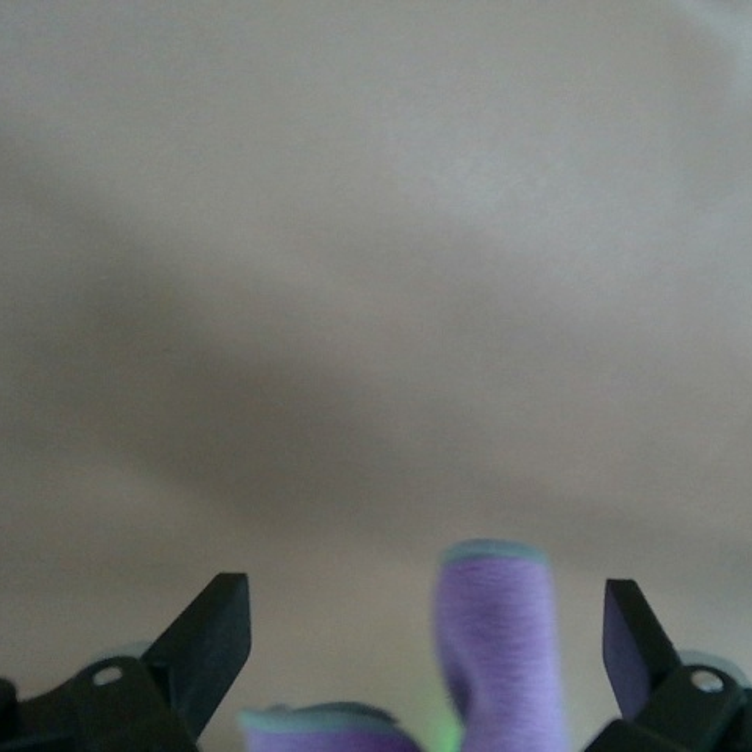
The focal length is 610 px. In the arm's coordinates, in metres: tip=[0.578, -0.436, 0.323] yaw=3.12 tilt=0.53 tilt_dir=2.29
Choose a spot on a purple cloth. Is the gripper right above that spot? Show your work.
Purple cloth: at (497, 633)
Spot straight below the gripper: (282, 282)
Offset right in the image ~ 0.037 m
Offset up in the image ~ -0.065 m
Image right, in the arm's axes = (cos(yaw), sin(yaw)) = (cos(3.12), sin(3.12)) = (-1.000, 0.022)
Image up, in the arm's axes = (-sin(yaw), cos(yaw)) = (-0.022, -1.000)
Move = offset right * image right + offset up * image up = 0.037 * (-1.000, 0.022) + (-0.065) * (-0.022, -1.000) = (-0.036, 0.066) m
New position = tip + move = (0.578, -0.436) + (-0.036, 0.066) = (0.542, -0.370) m
Distance to move = sqrt((-0.036)**2 + 0.066**2) = 0.075 m
Lined up (within 0.02 m)? 0.075 >= 0.02, so no
